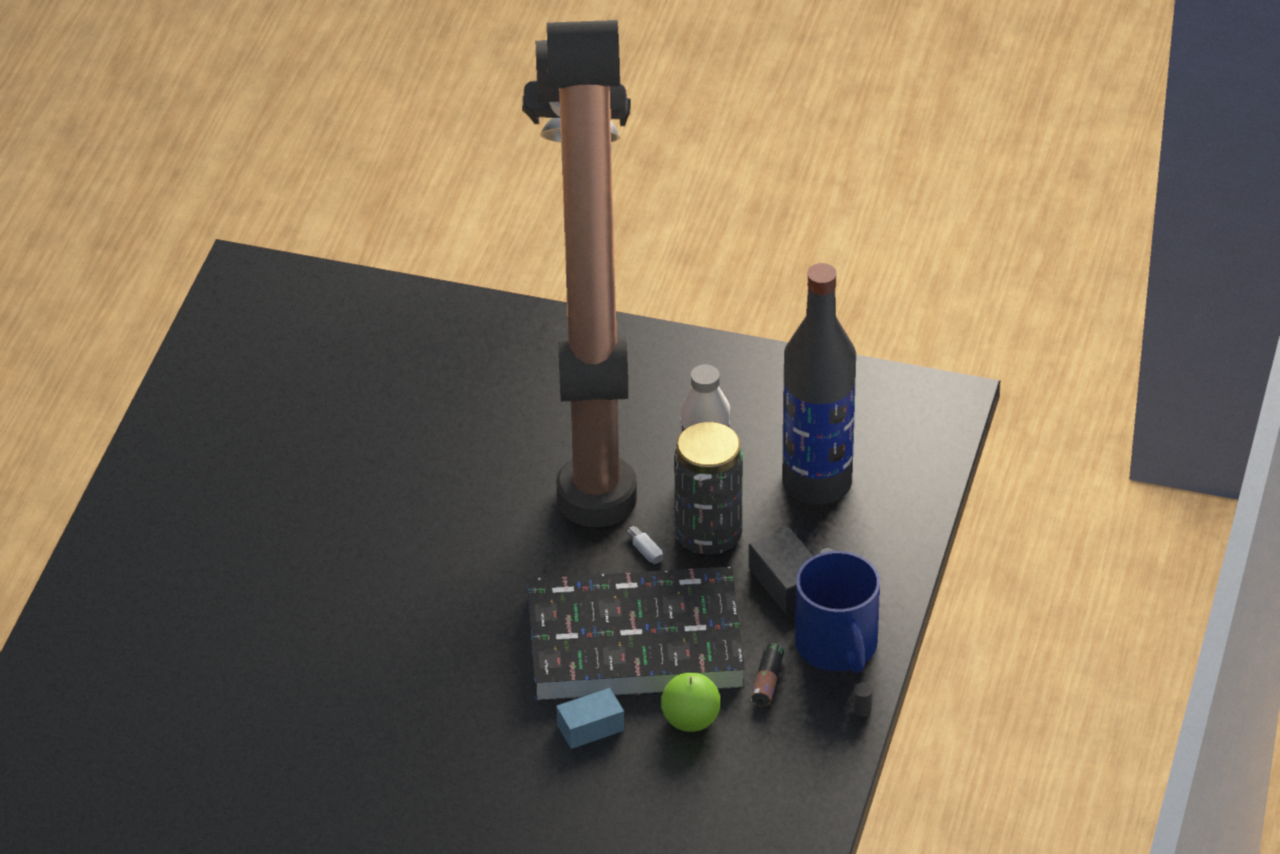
(1) Is the book at (633, 631) nearer than 330 cm to the camera or not? (Y/N)
Solution: N
(2) Which is the far one, the plug at (645, 545) or the surface at (15, 338)?
Solution: The surface at (15, 338) is the more distant one.
(3) Find the depth of the block at (779, 565). In centimeters, please.
Solution: 446 cm, roughly.
(4) More than 600 cm between the camera and the surface at (147, 662)? (Y/N)
Solution: N
(5) What distance separates the block at (779, 565) from the plug at (645, 545)? In centimeters, please.
Solution: Estimated: 15 cm.
(6) Can you measure the surface at (789, 564) to the book at (633, 631)? In centimeters, please.
Solution: About 18 cm apart.
